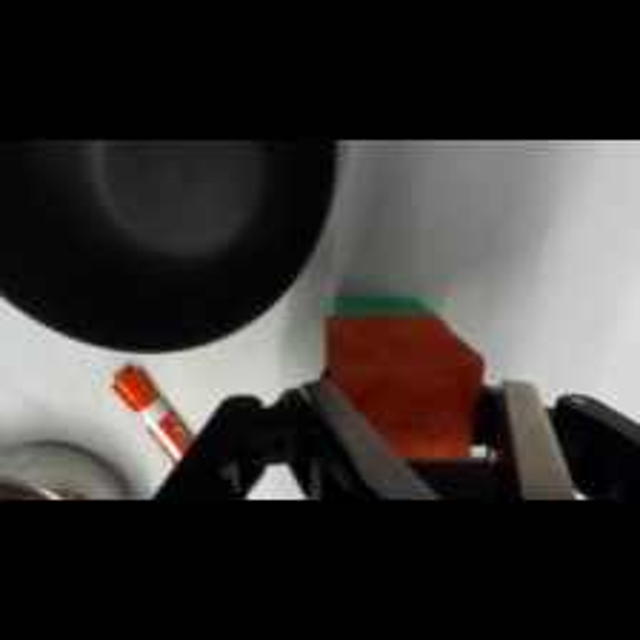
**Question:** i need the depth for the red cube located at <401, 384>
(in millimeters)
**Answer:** 117 mm

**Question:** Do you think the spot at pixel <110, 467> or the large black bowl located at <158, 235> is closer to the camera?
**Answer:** The large black bowl located at <158, 235>

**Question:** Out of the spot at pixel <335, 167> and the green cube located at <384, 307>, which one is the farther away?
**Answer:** The green cube located at <384, 307>

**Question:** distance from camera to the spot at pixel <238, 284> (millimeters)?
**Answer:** 186 mm

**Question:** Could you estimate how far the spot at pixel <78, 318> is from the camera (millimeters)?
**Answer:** 163 mm

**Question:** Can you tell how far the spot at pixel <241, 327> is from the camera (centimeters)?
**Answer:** 15.5 cm

